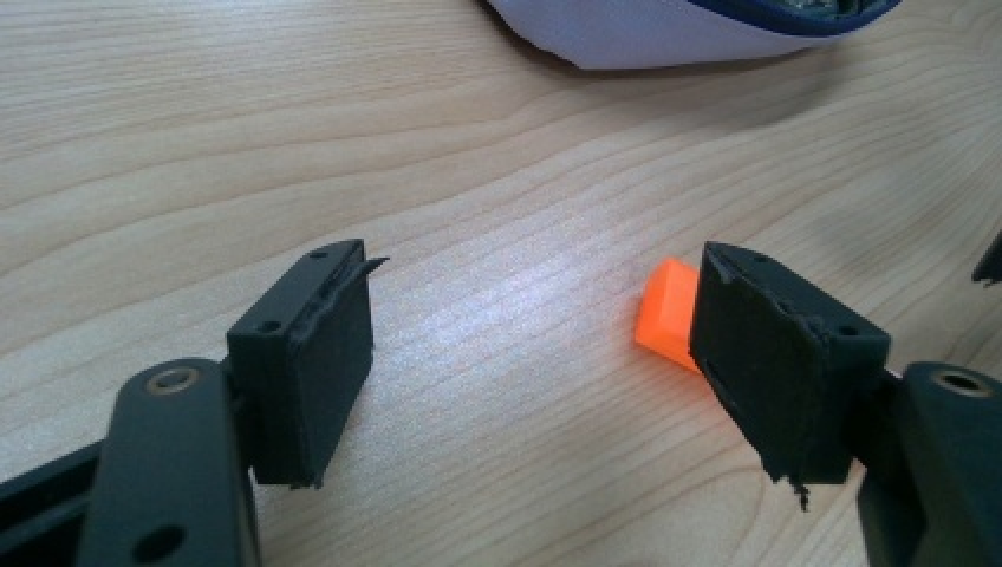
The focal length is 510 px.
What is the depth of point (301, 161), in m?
0.130
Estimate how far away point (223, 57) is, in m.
0.139
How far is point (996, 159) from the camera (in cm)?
25.0
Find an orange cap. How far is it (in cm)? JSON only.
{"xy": [667, 317], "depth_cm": 11.9}
